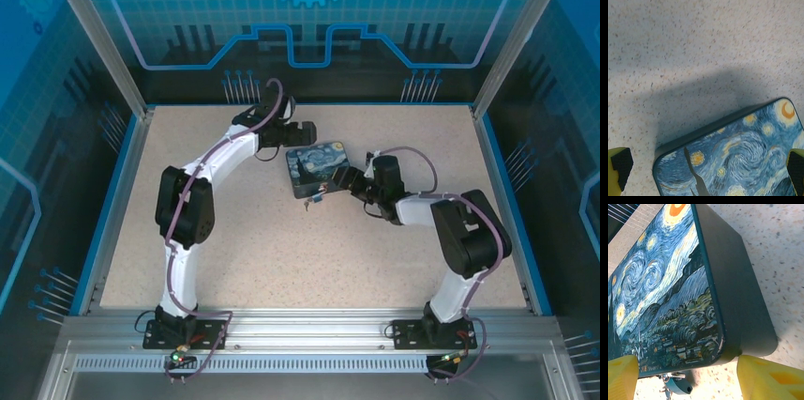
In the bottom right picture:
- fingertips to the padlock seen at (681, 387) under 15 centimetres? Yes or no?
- Yes.
